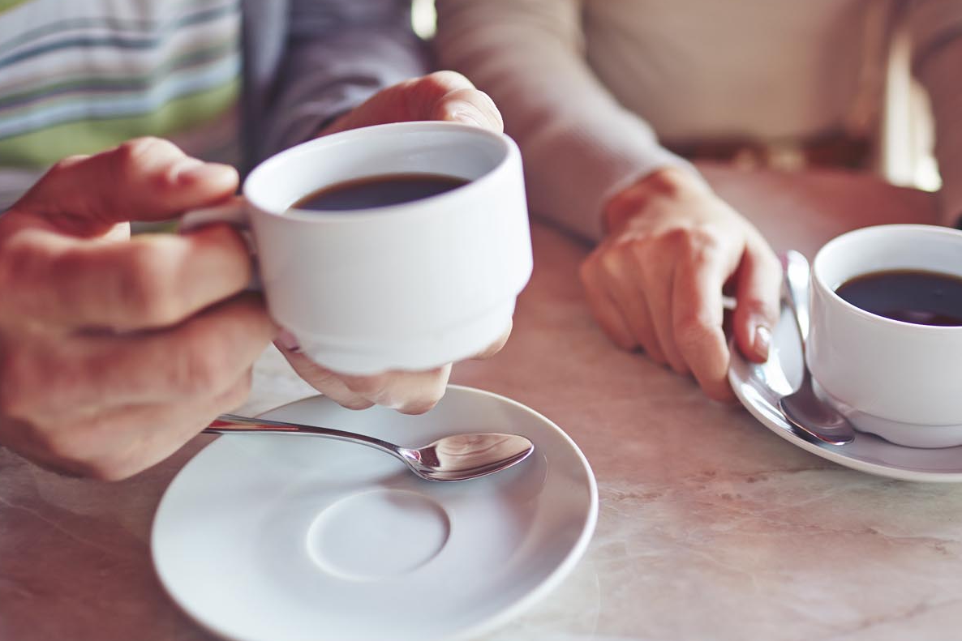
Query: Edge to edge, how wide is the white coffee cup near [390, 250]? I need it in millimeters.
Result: Around 74mm.
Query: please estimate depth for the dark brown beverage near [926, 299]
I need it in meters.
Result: Around 0.535m.
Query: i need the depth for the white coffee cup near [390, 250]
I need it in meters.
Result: Around 0.417m.
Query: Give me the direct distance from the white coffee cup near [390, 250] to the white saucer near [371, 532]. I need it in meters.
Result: Around 0.116m.
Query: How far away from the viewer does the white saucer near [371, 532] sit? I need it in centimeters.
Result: Around 48.1cm.
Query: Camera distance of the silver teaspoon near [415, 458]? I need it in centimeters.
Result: Around 50.7cm.
